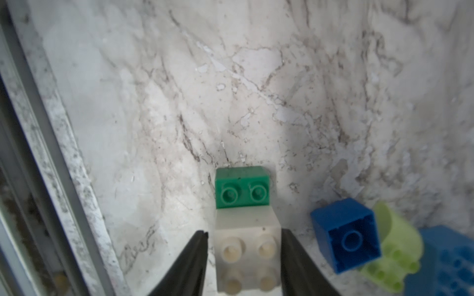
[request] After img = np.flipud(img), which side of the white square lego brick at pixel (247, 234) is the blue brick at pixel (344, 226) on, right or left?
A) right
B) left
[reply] A) right
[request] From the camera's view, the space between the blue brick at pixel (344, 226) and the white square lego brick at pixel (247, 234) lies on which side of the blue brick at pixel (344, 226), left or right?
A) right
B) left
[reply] B) left
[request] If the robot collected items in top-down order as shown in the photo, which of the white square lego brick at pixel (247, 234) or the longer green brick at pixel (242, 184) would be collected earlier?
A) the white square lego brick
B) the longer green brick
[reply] B) the longer green brick
